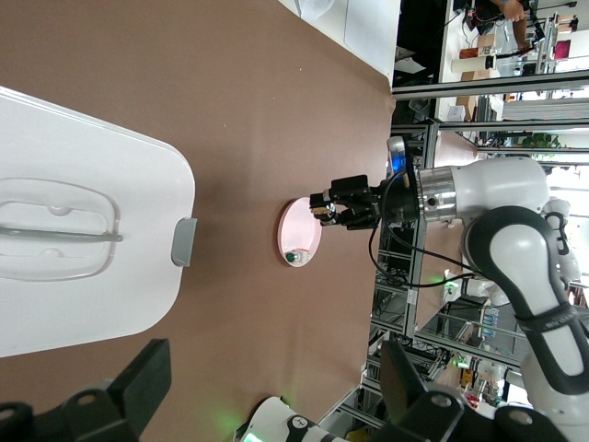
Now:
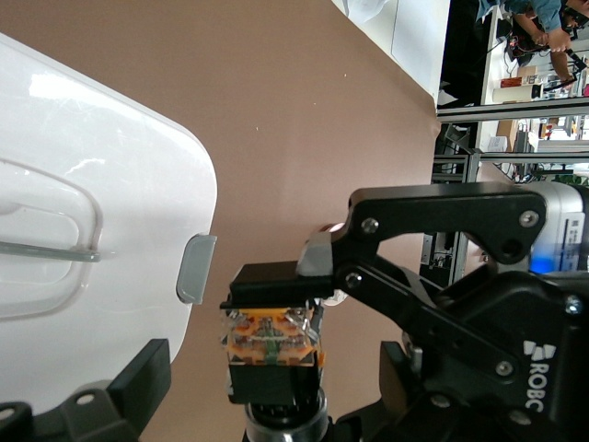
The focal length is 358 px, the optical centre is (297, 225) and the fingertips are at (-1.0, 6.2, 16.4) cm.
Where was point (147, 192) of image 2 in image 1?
[147, 193]
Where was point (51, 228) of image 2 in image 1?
[90, 221]
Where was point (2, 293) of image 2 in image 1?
[65, 263]
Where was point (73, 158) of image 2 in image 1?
[99, 176]
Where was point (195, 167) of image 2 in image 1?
[178, 171]
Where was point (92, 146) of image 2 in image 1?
[109, 166]
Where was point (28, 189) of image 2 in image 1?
[74, 198]
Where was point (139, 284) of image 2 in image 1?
[147, 254]
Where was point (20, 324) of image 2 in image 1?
[77, 282]
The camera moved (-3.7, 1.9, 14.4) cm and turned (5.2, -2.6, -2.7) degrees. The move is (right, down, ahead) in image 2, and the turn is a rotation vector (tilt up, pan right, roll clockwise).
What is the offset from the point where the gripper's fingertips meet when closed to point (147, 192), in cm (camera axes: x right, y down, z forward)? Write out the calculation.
Same point in image 1: (147, 193)
Lens distortion: small
Without the rotation = (147, 193) rotated by (-5.2, 2.6, 2.7) degrees = (167, 219)
Shift in y = 219 - 192 = 27 px
Pixels from centre = 219 - 225 = -6 px
Depth = (focal length * move down - pixels from centre * move ahead) / shift = (358 * 1.9 - (-6) * 14.4) / 27 = (680.2 - (-86.4)) / 27 = 766.6 / 27 = 28.4 cm
Right of the camera = (x - centre x) * depth / focal length = (147 - 297) * 28.4 / 358 = -11.9 cm
Down from the camera = (y - centre y) * depth / focal length = (192 - 225) * 28.4 / 358 = -2.6 cm
Offset = (right, down, depth) - fingertips = (-11.9, -2.6, 28.4) - (-1.0, 6.2, 16.4) = (-10.9, -8.8, 12.0) cm
Between the fingers? no
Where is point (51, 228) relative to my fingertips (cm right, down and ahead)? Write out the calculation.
Same point in image 1: (90, 221)
Lens distortion: small
Without the rotation = (90, 221) rotated by (-5.2, 2.6, 2.7) degrees = (110, 244)
Shift in x = 110 - 51 = 59 px
Pixels from centre = 110 - 297 = -187 px
Depth = (focal length * move right - pixels from centre * move ahead) / shift = (358 * (-3.7) - (-187) * 14.4) / 59 = (-1324.6 - (-2692.8)) / 59 = 1368.2 / 59 = 23.2 cm
Right of the camera ~ -16.1 cm
Down from the camera ~ 0.3 cm
Offset = (right, down, depth) - fingertips = (-16.1, 0.3, 23.2) - (-1.0, 6.2, 16.4) = (-15.1, -5.9, 6.8) cm
Between the fingers? no
